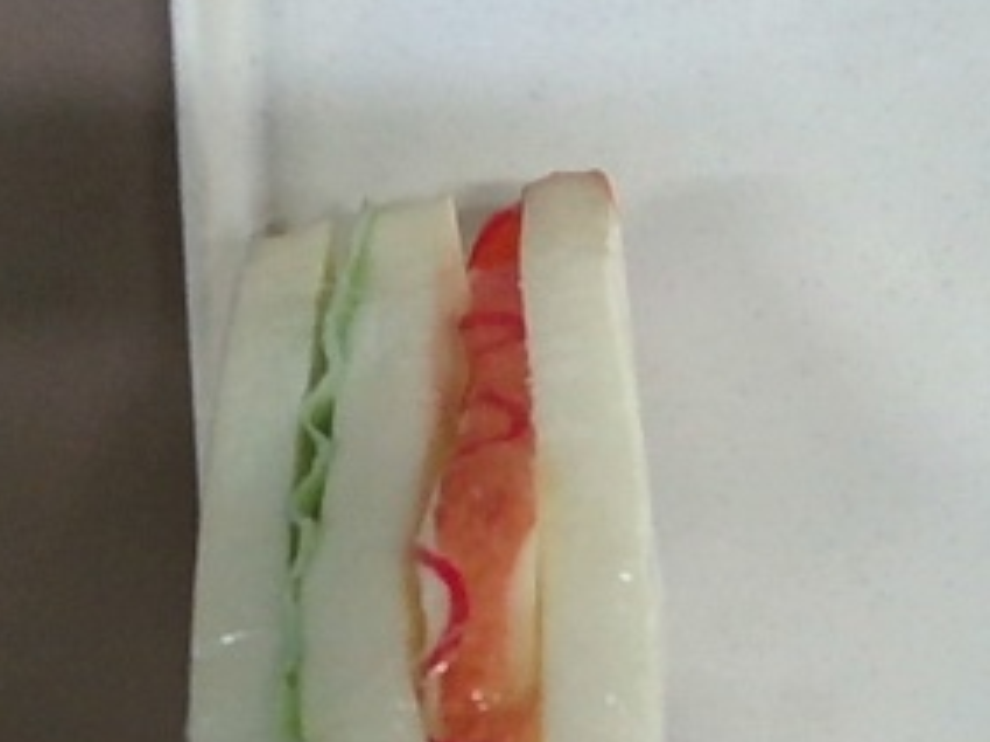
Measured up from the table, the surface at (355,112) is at 0.0 cm.
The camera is 20.8 cm above the table.
